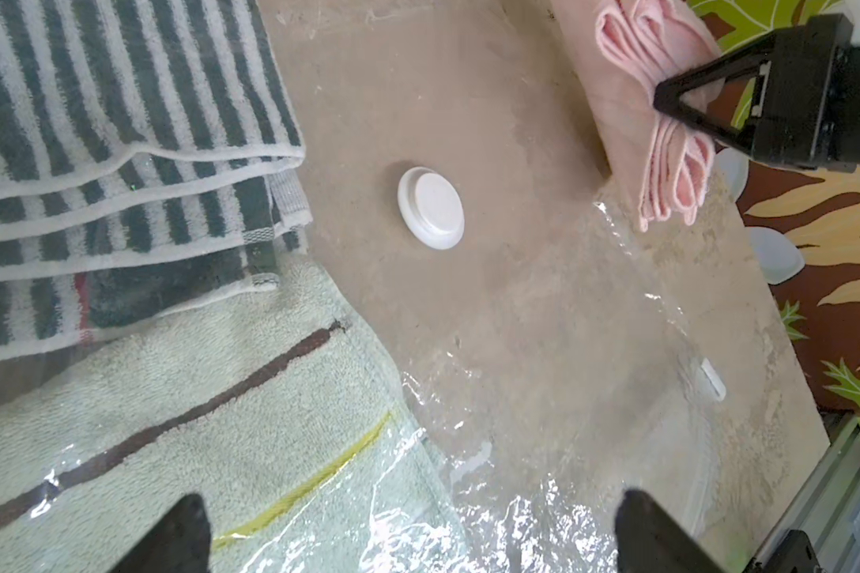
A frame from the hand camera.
the striped towel @ 13,86 from fingertips, gripper axes = left: 0.17 metres, then up: 0.04 metres, then forward: 0.16 metres
the pale green towel @ 178,414 left/right from fingers = left: 0.10 metres
forward reach from the gripper tips to the pale green towel @ 178,414 = 0.10 metres
